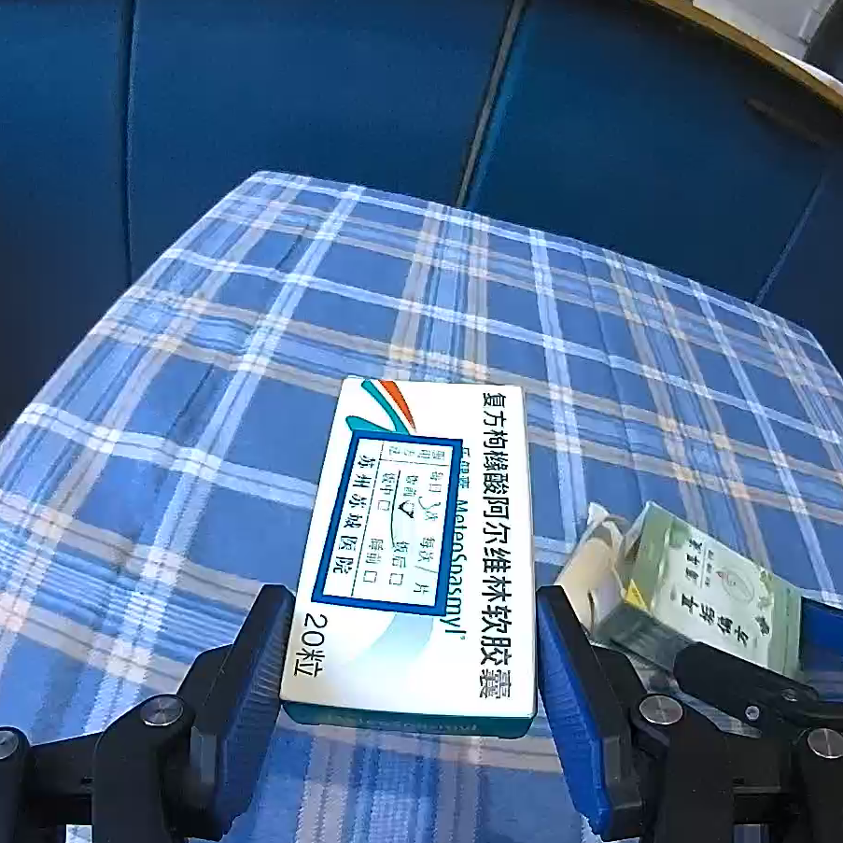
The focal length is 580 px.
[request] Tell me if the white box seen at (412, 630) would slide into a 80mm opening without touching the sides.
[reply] Yep
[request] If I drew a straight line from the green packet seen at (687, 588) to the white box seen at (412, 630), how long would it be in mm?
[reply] 130mm
